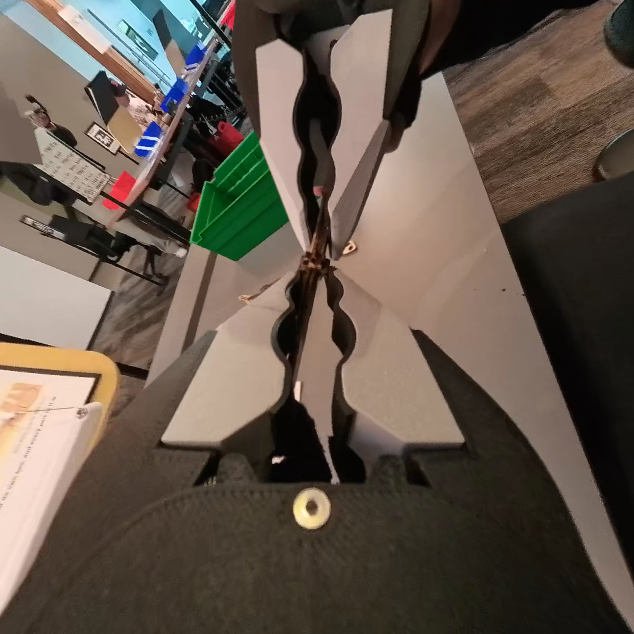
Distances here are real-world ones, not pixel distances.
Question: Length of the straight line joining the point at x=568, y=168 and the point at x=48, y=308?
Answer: ~5162 millimetres

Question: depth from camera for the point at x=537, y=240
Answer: ~278 millimetres

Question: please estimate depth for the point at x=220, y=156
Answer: ~3263 millimetres

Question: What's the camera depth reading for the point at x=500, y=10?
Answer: ~176 millimetres

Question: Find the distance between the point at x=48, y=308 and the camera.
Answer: ~3805 millimetres

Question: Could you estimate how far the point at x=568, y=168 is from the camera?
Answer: ~927 millimetres

